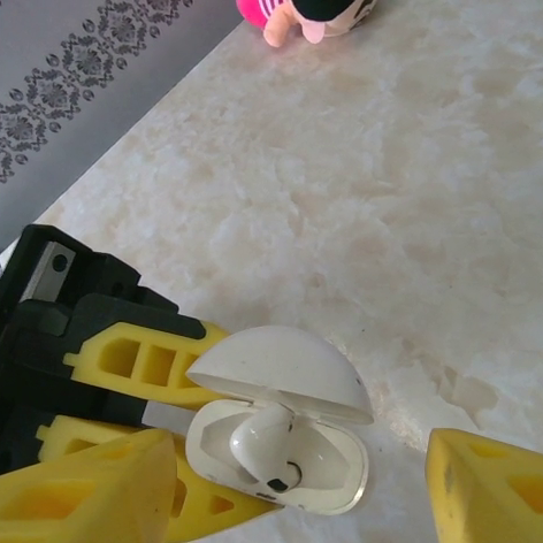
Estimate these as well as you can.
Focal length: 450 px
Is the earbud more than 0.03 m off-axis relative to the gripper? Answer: Nope.
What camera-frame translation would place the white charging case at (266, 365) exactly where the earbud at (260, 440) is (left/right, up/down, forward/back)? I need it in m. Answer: 0.002 m to the left; 0.019 m down; 0.008 m forward.
